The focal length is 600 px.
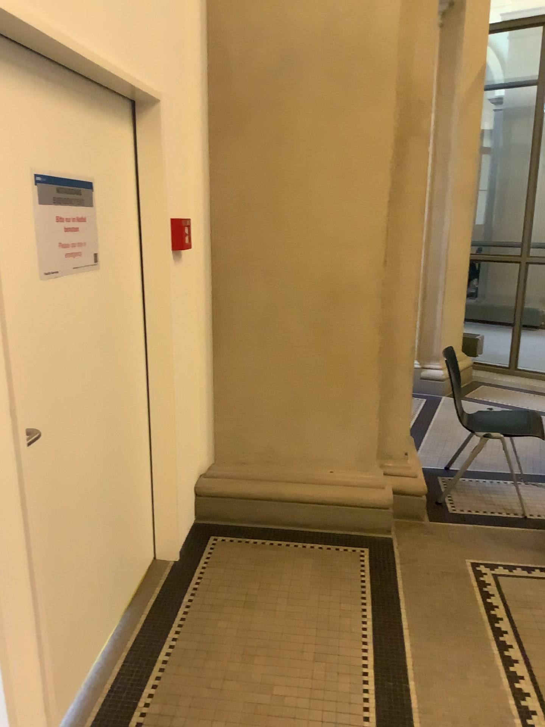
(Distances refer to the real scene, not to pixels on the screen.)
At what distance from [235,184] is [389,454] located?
158cm

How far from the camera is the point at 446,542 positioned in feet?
9.69

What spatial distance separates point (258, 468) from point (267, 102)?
1789mm

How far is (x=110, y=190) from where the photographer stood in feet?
7.10

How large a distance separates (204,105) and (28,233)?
1560 millimetres

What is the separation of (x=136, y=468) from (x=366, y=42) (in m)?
2.10

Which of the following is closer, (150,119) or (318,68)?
(150,119)

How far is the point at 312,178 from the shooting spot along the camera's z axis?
2.79 metres

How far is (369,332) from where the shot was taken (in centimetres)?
293

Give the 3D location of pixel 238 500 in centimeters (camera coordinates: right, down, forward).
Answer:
(-17, 75, 313)

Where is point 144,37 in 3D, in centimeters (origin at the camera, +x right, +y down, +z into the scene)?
(-46, -114, 217)

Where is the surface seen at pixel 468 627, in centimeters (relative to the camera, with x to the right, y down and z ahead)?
(77, 106, 236)

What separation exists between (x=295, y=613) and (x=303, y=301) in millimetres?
1400

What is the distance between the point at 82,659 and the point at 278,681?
673 millimetres

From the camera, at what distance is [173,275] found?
277 centimetres

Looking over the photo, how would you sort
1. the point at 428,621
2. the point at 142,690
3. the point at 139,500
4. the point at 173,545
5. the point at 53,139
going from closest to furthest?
the point at 53,139 → the point at 142,690 → the point at 428,621 → the point at 139,500 → the point at 173,545

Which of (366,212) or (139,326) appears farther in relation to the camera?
(366,212)

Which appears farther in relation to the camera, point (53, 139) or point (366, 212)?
point (366, 212)

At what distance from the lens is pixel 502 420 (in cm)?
326

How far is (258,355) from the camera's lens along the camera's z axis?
9.95ft

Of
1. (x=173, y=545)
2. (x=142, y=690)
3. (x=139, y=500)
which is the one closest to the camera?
(x=142, y=690)

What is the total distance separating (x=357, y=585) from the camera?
2.63 metres

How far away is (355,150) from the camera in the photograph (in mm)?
2742
